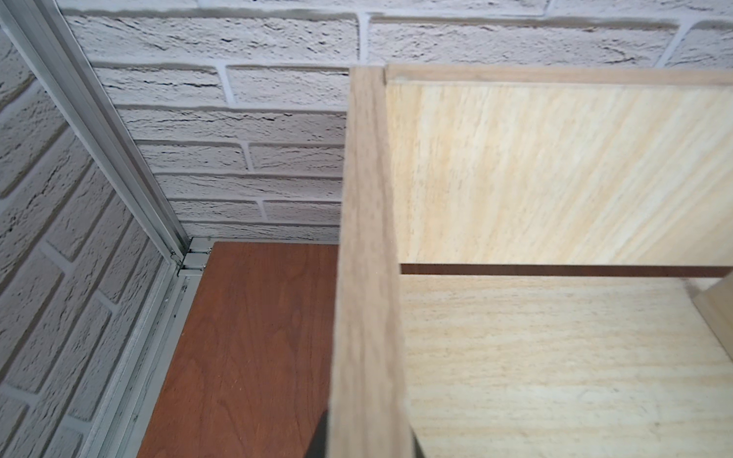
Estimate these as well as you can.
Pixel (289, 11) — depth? 30.4 cm.
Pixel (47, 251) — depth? 33.7 cm.
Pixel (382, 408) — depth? 5.4 cm.
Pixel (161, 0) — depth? 30.0 cm.
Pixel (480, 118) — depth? 10.9 cm.
